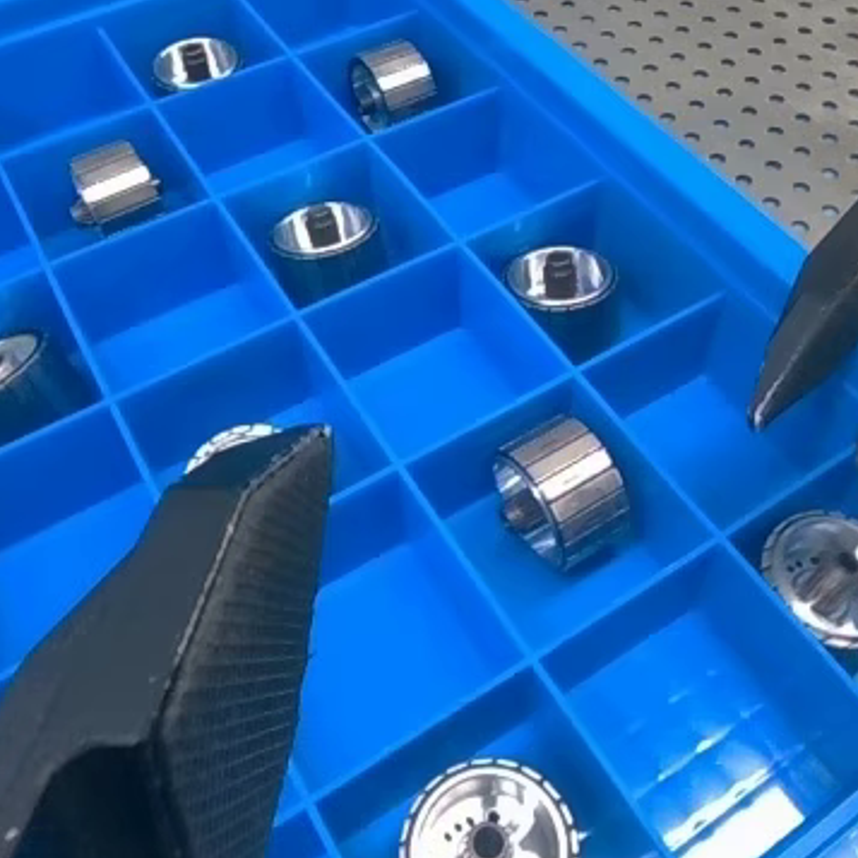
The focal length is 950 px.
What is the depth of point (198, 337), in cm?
28.9
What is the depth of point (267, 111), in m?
0.331
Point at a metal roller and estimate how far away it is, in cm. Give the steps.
Position in the image: (556, 474)
Edges: (525, 436), (594, 552)
Span in the image = √((594 − 525)² + (552 − 436)²) = 135 px
Physical span ≈ 3.3 cm
Depth = focal length × physical span ÷ span in the image = 950 × 3.3 ÷ 135 = 23.2 cm
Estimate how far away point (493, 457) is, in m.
0.243
